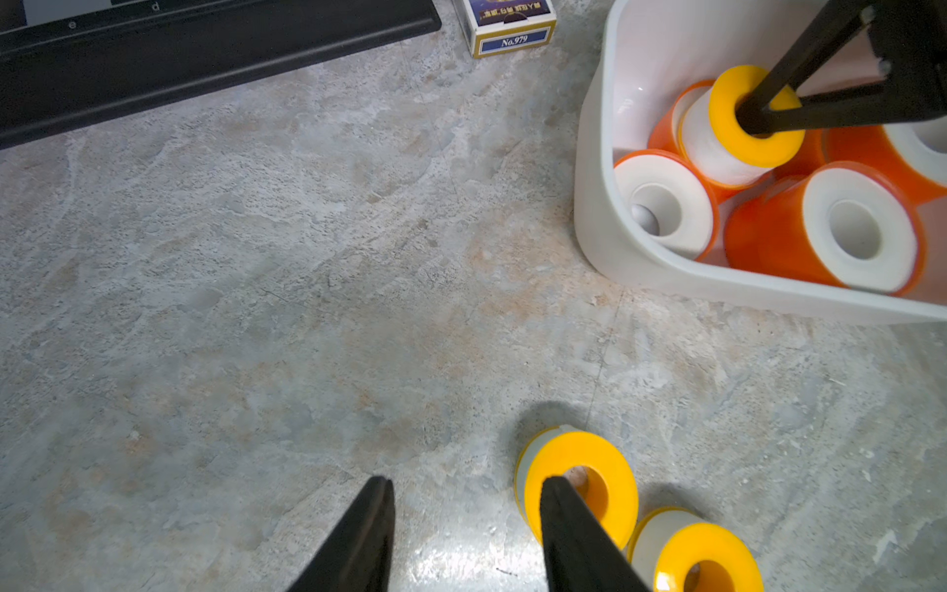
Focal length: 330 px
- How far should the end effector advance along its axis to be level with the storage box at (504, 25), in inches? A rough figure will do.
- Looks like 8 inches.
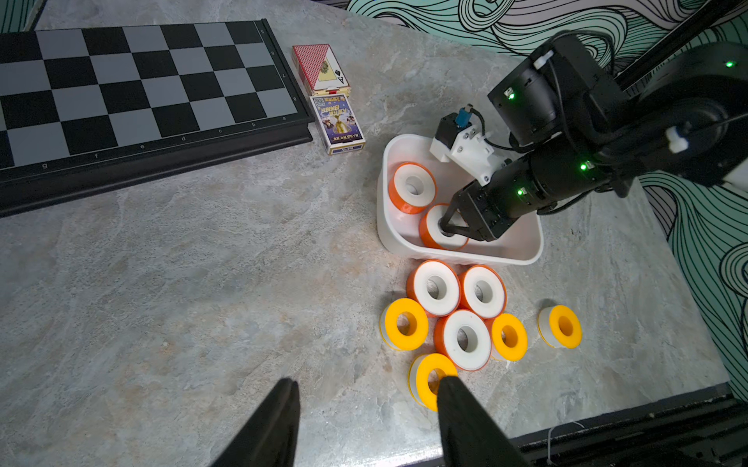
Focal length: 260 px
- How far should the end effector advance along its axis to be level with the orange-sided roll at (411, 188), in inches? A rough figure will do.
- Looks like 13 inches.
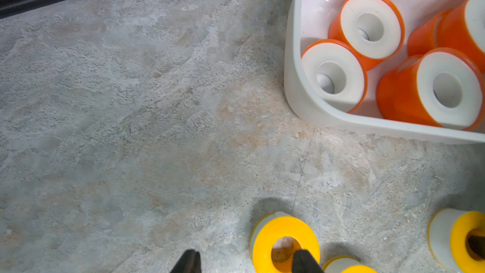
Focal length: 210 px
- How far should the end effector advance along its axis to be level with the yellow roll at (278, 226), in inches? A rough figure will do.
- Looks like 3 inches.
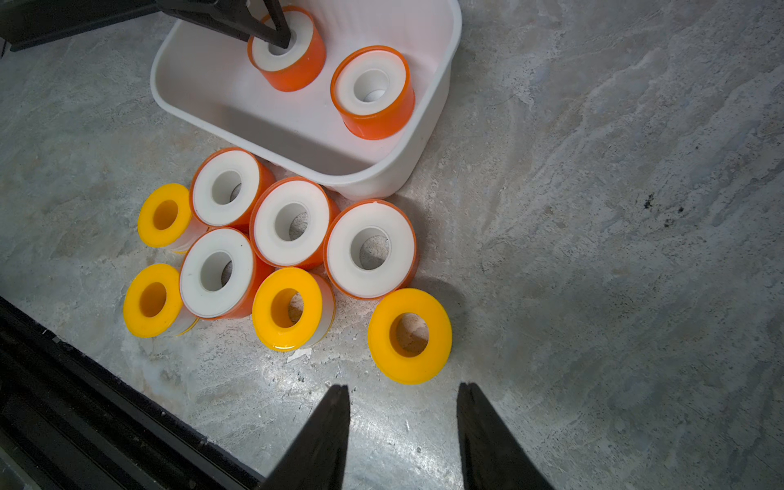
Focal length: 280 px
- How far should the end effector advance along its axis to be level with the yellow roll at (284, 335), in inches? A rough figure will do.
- Looks like 3 inches.
